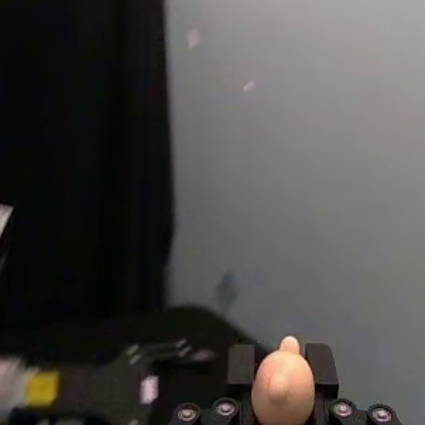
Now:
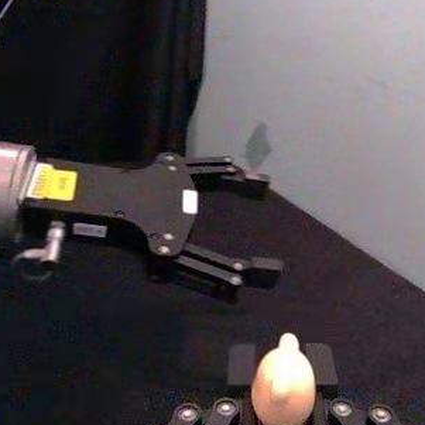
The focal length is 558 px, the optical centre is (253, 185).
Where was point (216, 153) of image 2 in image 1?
[192, 297]
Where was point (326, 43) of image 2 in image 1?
[272, 204]
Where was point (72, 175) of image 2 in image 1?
[53, 379]
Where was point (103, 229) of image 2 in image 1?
[78, 424]
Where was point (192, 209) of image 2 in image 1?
[151, 396]
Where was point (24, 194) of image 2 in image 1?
[15, 401]
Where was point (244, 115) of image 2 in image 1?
[213, 263]
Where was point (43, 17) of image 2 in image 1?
[28, 194]
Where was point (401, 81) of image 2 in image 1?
[333, 238]
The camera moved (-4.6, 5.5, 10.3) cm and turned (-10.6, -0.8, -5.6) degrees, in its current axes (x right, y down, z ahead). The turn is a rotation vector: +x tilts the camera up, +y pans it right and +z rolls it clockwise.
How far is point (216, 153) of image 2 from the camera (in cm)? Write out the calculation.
In image 1: (192, 297)
Lens distortion: small
With the camera's turn undone = (192, 297) rotated by (10.6, 0.8, 5.6) degrees = (196, 186)
Shift in y = 186 - 153 = 33 px
Pixels from centre = 186 - 185 = 1 px
Depth = (focal length * move down - pixels from centre * move ahead) / shift = (558 * 5.5 - 1 * 10.3) / 33 = (3069 - 10.3) / 33 = 3058.7 / 33 = 92.7 cm
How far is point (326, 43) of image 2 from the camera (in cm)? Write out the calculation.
In image 1: (272, 204)
Lens distortion: small
With the camera's turn undone = (272, 204) rotated by (10.6, 0.8, 5.6) degrees = (283, 102)
Shift in y = 102 - 43 = 59 px
Pixels from centre = 102 - 185 = -83 px
Depth = (focal length * move down - pixels from centre * move ahead) / shift = (558 * 5.5 - (-83) * 10.3) / 59 = (3069 - (-854.9)) / 59 = 3923.9 / 59 = 66.5 cm
